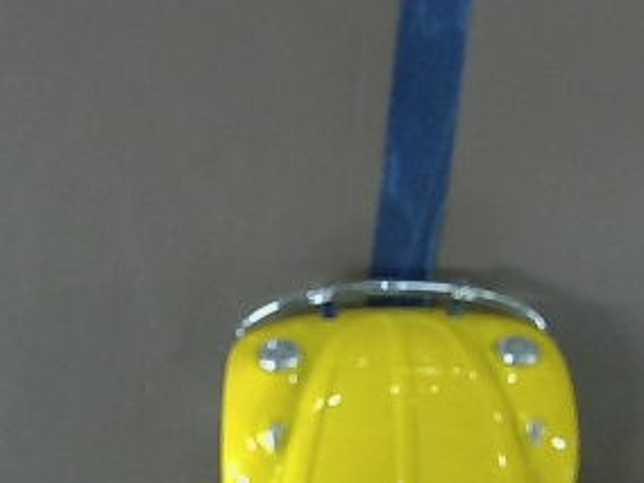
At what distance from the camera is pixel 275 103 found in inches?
5.96

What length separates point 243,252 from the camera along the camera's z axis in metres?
0.15

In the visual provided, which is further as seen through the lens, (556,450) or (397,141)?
(397,141)

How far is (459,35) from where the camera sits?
152 millimetres

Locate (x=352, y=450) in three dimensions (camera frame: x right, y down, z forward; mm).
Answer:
(4, 25, 125)

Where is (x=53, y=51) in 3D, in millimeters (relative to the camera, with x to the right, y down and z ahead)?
(-37, -26, 149)

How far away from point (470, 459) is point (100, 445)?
0.06 meters

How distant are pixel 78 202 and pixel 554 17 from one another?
2.86 inches

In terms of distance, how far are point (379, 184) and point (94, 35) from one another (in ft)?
0.15

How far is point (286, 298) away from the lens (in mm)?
153

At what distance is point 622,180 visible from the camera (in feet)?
0.51

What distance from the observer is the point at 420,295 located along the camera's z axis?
152mm

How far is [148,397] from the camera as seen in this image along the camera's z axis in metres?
0.15

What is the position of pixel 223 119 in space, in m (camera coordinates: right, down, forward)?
(-0.014, -0.017, 0.151)

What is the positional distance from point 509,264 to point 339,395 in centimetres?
4.0

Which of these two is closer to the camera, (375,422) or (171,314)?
(375,422)

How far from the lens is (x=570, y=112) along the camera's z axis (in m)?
0.15

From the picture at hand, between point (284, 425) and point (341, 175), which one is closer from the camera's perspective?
point (284, 425)

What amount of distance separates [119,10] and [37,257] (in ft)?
0.12

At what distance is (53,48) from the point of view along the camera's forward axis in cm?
14.9

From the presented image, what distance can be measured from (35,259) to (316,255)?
0.132 feet
